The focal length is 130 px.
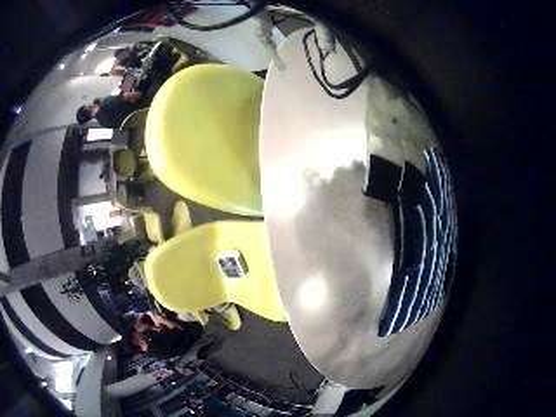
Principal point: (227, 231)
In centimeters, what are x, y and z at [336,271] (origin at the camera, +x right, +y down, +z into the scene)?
(13.5, 5.0, 12.4)

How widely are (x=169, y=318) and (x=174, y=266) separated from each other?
0.947m

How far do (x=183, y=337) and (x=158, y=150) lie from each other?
52.33 inches

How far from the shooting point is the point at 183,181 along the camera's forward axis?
0.835ft

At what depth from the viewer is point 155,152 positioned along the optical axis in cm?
22.5

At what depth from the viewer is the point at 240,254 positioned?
640mm

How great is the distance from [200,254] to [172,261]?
15.6cm

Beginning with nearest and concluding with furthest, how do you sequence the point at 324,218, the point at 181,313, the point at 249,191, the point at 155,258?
the point at 324,218, the point at 249,191, the point at 155,258, the point at 181,313

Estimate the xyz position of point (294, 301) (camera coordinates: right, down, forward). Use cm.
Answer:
(10.4, 10.7, 16.8)

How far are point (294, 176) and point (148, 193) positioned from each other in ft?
10.430

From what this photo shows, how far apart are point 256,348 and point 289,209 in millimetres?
2035

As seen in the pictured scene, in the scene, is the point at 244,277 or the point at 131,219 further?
the point at 131,219

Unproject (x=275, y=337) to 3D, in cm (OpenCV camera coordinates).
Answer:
(54.7, 118.4, 112.4)

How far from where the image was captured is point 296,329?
17.1 cm

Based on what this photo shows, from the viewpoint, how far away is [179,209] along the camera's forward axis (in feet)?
5.573

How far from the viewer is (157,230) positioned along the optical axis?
1.352 m

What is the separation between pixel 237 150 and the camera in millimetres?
305

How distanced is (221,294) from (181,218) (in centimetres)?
126.6

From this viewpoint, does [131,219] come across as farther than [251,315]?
Yes

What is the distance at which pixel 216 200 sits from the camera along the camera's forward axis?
29.4 centimetres

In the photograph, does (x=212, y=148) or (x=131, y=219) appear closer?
(x=212, y=148)

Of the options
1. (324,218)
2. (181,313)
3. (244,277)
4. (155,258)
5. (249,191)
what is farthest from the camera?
(181,313)

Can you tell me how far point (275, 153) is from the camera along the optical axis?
0.145 metres
